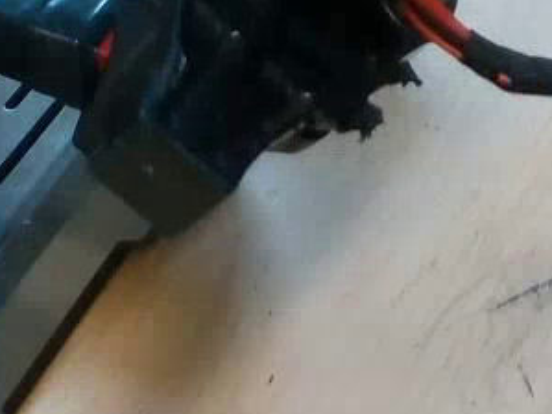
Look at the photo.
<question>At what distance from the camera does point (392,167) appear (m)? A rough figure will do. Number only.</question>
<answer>0.44</answer>
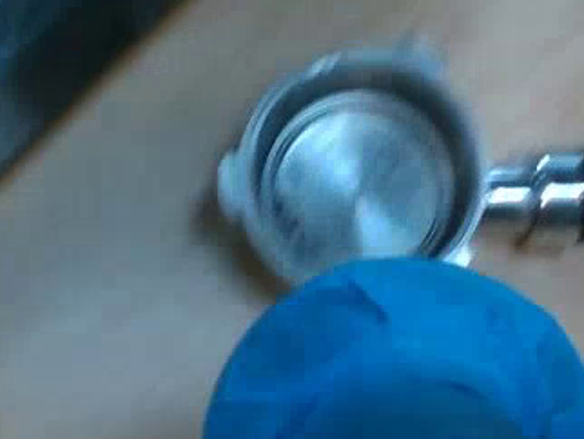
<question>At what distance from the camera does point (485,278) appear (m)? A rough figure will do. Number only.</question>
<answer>0.13</answer>
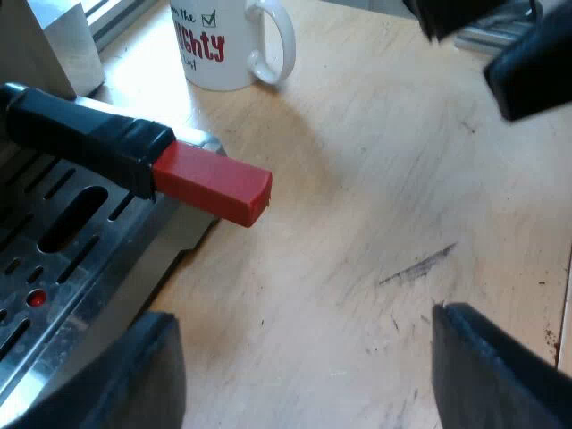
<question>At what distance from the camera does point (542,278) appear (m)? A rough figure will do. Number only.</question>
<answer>0.37</answer>
